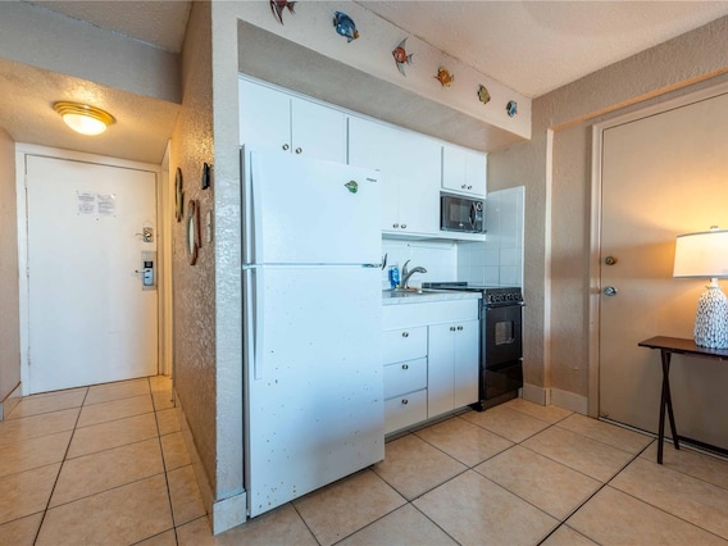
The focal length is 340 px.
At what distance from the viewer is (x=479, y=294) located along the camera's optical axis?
2548 mm

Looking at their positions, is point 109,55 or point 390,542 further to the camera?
point 109,55

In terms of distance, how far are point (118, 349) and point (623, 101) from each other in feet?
14.8

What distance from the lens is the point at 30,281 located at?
2.75m

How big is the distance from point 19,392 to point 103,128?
7.46ft

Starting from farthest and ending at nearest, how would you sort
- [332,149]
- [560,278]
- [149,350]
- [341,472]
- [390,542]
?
[149,350] → [560,278] → [332,149] → [341,472] → [390,542]

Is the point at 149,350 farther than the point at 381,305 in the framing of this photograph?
Yes

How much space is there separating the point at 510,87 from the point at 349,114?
4.34 ft

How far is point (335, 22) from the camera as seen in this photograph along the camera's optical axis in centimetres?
172

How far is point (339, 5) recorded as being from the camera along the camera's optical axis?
174cm

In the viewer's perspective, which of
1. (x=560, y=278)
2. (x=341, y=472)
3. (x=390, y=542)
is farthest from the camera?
(x=560, y=278)

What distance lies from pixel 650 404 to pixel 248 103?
3109 millimetres

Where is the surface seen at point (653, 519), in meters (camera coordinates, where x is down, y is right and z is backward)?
(1.06, 1.24, -1.47)

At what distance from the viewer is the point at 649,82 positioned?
2.15 metres

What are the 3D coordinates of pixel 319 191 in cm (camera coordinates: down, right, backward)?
(-38, -21, -157)

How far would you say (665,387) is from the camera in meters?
1.94

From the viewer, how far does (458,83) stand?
7.46 ft

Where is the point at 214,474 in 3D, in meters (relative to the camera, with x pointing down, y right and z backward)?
(0.85, -0.63, -1.40)

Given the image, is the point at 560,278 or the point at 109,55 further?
the point at 560,278

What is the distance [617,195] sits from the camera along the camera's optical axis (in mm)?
2363

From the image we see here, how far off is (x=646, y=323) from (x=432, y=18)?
2.31 meters

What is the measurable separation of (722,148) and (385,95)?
6.43ft

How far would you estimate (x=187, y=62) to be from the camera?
1846 millimetres
